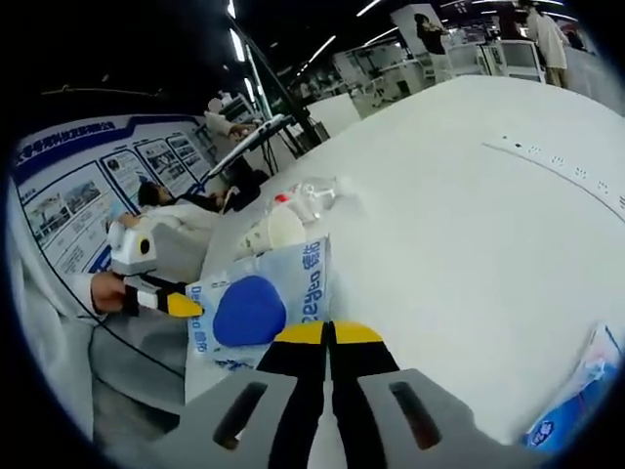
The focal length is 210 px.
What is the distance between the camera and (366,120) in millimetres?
588

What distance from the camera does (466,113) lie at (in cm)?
31.6

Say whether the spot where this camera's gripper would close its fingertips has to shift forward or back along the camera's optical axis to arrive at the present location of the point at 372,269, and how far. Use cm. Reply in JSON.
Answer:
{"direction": "forward", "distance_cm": 6.5}

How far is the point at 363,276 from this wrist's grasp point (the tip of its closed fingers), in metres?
0.070

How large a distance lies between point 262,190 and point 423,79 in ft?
13.155

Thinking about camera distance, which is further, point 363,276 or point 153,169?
point 153,169

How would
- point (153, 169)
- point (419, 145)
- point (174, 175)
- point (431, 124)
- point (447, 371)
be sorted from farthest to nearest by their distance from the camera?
point (174, 175) > point (153, 169) > point (431, 124) > point (419, 145) > point (447, 371)

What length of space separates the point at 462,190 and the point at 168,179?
127.13 inches

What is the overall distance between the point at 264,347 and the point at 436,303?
14.4cm

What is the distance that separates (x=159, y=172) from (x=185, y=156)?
96.0 centimetres

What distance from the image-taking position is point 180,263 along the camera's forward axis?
0.404 metres

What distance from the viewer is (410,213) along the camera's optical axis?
8.55 inches

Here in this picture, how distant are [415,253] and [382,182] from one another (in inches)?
5.69

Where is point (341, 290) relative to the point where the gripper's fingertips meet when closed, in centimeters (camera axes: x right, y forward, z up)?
(0.5, 6.5, -0.5)

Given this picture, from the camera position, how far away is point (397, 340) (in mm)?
130

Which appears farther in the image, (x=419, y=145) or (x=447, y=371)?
(x=419, y=145)

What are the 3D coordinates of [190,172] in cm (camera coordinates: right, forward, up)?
(-228.5, 291.5, 95.2)

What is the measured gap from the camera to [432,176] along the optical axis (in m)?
0.240

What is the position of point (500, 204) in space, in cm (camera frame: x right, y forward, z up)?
(18.0, 15.2, 2.4)

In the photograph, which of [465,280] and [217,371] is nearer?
[465,280]

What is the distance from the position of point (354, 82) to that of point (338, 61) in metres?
0.698

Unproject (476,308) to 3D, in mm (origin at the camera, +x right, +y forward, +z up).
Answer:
(111, 112, -59)

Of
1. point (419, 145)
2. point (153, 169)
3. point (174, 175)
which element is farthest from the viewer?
point (174, 175)

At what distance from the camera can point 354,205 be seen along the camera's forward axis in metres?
0.283

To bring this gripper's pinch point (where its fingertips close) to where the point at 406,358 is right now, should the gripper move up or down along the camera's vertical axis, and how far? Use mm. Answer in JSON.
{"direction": "down", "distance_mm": 37}

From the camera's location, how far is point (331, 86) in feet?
13.870

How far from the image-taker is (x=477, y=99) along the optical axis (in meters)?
0.345
